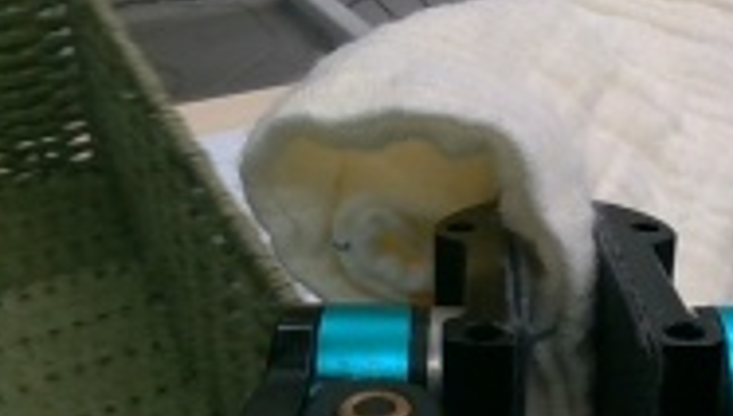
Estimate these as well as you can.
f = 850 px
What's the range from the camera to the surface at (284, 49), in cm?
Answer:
203.7cm
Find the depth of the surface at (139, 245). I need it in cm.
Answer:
39.0cm
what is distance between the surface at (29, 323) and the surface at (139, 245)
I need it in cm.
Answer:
5.6cm
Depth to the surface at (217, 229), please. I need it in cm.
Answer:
24.5cm
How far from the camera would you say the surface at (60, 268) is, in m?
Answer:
0.388m
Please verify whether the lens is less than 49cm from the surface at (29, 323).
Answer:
yes
